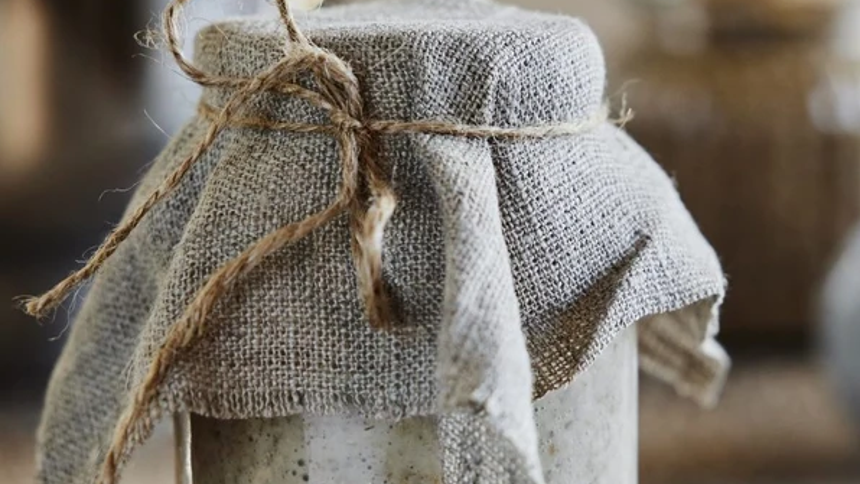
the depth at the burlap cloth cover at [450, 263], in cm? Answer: 52.4 cm
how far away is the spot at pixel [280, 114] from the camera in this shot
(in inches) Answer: 21.7 in
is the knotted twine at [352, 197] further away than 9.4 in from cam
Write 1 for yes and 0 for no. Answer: 1
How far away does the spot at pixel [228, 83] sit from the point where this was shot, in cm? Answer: 55.6 cm
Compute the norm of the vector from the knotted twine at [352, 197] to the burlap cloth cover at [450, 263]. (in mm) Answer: 25 mm
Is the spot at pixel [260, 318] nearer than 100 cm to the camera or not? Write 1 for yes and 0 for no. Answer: 1
